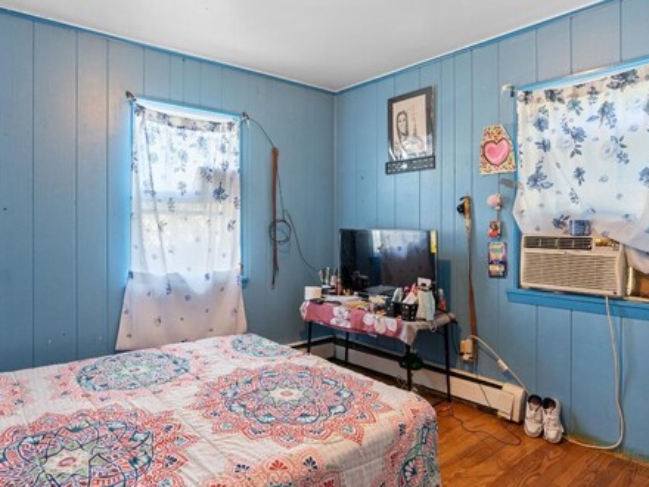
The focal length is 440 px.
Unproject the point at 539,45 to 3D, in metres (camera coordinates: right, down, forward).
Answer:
(1.33, -1.25, 2.79)

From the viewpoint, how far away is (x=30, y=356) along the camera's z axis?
8.39 ft

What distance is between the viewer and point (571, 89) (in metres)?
2.65

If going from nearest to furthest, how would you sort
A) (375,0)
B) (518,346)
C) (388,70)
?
(375,0) < (518,346) < (388,70)

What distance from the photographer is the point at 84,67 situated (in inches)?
105

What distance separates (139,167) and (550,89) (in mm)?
2692

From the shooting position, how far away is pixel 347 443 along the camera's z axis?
1.57 meters

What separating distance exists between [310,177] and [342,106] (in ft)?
2.49

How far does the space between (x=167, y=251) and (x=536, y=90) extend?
2660 mm

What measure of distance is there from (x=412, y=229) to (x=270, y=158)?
4.33 feet

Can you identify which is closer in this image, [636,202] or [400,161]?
[636,202]

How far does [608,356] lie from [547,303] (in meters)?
0.40

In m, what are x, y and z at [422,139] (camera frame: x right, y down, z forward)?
(0.75, -0.81, 3.43)

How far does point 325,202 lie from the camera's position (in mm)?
4110

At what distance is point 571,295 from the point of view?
8.89 feet

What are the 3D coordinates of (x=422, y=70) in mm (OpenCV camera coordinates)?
(752, -1353, 3407)

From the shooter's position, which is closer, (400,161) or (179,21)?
(179,21)

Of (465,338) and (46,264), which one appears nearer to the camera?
(46,264)

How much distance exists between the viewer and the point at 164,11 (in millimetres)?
2454

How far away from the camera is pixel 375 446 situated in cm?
162

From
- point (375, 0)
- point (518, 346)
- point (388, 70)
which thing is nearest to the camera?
point (375, 0)

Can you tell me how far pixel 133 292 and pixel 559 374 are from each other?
2774 millimetres

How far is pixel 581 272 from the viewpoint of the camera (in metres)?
2.65
